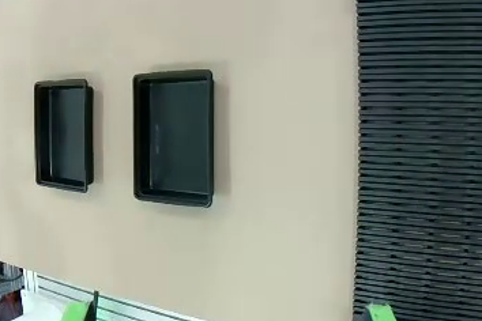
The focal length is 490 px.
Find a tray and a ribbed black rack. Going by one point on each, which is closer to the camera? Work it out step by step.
Tray: pixel (172, 99), depth ≈ 71.6 cm
Ribbed black rack: pixel (435, 105), depth ≈ 50.5 cm
Depths: 50.5 < 71.6
Answer: ribbed black rack
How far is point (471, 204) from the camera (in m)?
0.498
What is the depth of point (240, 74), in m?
0.652
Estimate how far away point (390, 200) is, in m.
0.548
